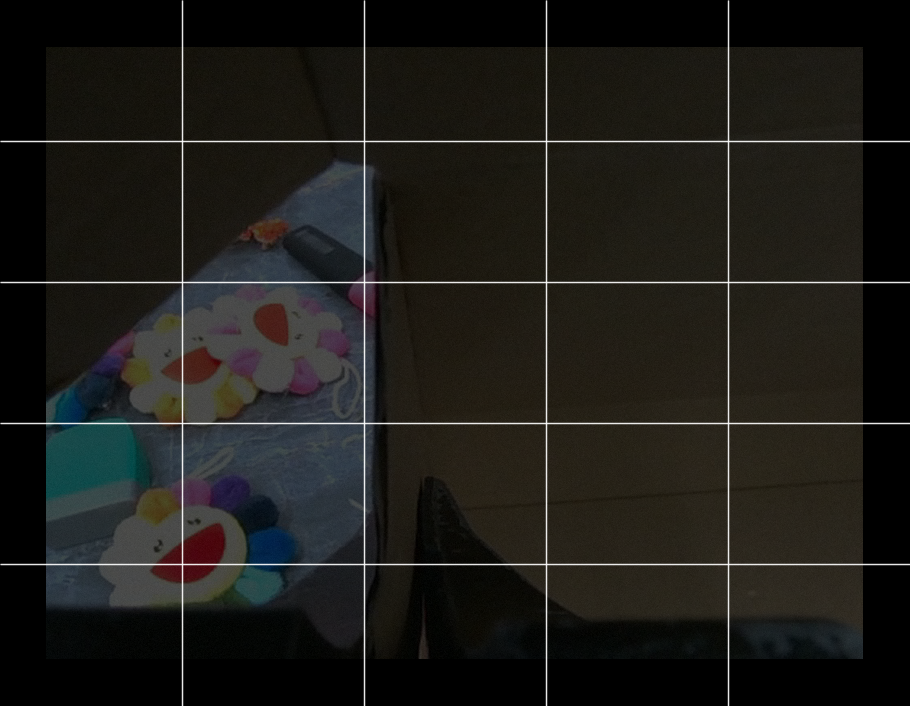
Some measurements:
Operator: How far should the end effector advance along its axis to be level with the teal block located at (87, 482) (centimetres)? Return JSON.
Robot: {"answer_cm": 7}
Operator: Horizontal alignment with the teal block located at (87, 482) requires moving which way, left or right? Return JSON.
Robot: {"answer": "left"}
